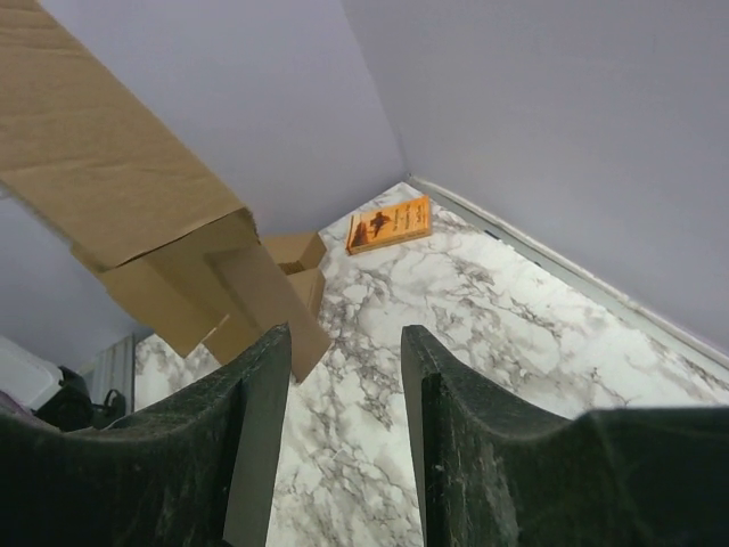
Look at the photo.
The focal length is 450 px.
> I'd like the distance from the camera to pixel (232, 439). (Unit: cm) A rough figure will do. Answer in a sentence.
That's 8 centimetres.
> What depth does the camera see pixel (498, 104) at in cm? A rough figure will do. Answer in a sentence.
It's 63 centimetres away.
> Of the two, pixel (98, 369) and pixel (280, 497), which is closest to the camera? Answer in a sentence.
Pixel (280, 497) is the nearer one.
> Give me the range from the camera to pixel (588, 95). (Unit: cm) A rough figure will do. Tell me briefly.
Roughly 48 centimetres from the viewpoint.
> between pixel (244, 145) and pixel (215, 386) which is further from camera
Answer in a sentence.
Pixel (244, 145) sits farther back.
